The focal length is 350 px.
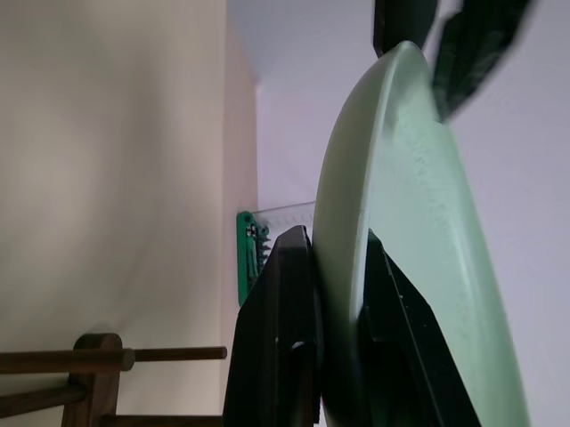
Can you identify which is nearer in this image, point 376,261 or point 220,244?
point 376,261

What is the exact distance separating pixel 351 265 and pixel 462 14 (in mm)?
101

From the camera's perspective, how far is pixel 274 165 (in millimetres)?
694

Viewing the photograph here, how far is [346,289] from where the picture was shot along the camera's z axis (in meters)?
0.064

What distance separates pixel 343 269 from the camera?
0.066 m

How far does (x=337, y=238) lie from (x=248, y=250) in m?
0.484

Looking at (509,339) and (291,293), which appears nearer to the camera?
(291,293)

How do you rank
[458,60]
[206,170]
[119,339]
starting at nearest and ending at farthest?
1. [458,60]
2. [119,339]
3. [206,170]

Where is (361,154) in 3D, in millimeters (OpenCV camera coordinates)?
(16, -12, 69)

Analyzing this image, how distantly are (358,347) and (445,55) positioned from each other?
0.120 m

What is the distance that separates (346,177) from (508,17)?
87 millimetres

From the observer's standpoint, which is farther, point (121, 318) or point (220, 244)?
point (220, 244)

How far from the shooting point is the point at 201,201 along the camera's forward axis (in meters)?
0.418

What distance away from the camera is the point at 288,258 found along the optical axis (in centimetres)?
7.1

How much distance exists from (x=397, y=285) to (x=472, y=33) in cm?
9.4

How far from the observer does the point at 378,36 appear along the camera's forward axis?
15.0cm

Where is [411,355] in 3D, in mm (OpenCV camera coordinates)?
(21, 23, 57)

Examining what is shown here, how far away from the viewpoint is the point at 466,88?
0.132 meters

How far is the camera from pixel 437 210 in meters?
0.195

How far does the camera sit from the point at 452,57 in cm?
12.6

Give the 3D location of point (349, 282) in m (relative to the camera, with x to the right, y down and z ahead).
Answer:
(0.013, 0.013, 0.064)

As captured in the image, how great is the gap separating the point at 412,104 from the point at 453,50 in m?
0.031

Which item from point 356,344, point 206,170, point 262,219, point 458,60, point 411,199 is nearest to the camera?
point 356,344
